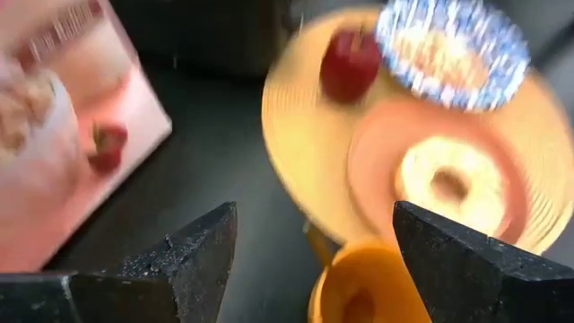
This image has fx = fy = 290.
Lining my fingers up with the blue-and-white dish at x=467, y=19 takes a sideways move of 22.8 cm to the right.
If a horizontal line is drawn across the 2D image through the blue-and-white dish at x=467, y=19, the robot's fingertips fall below it.
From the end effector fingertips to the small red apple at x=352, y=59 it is 21.3 cm.
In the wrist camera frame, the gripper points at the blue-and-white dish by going up.
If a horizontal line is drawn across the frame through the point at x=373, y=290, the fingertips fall above it.
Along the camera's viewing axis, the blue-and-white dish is 38.7 cm out.
